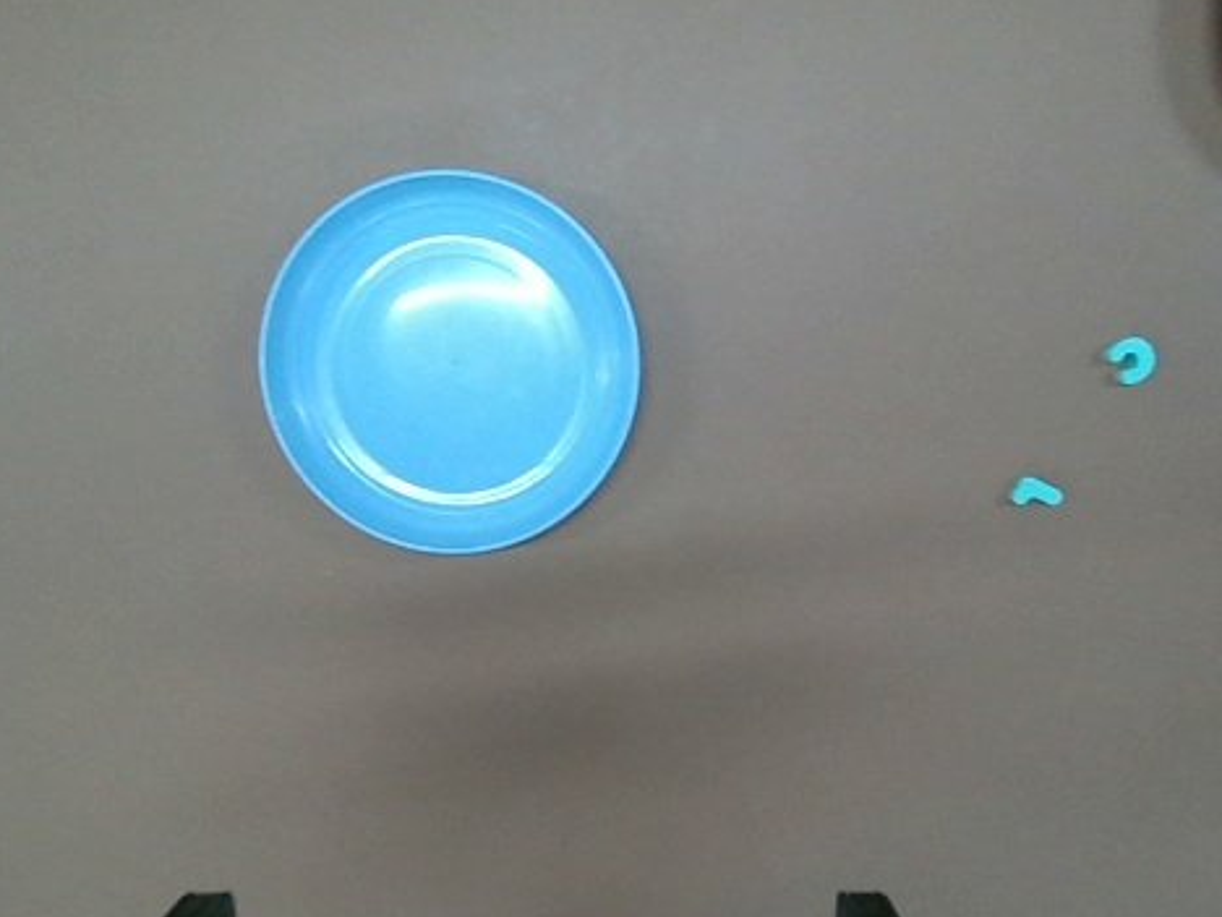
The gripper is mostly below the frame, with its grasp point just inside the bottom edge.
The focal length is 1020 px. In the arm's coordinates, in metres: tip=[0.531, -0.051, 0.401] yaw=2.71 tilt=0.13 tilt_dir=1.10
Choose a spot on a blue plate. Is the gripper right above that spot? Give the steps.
Blue plate: at (447, 348)
Spot straight below the gripper: (587, 493)
Offset right in the picture: about -0.074 m
Offset up in the picture: about 0.077 m
Picture right, in the arm's axes = (cos(yaw), sin(yaw)) = (cos(2.71), sin(2.71)) = (-0.908, 0.418)
Picture up, in the arm's axes = (-sin(yaw), cos(yaw)) = (-0.418, -0.908)
Move = offset right * picture right + offset up * picture up = -0.074 * (-0.908, 0.418) + 0.077 * (-0.418, -0.908) = (0.035, -0.101) m
Target = tip + move = (0.531, -0.051) + (0.035, -0.101) = (0.566, -0.152) m
Distance to move = sqrt(0.035^2 + (-0.101)^2) = 0.107 m
Lined up (within 0.02 m)? 0.107 >= 0.02, so no
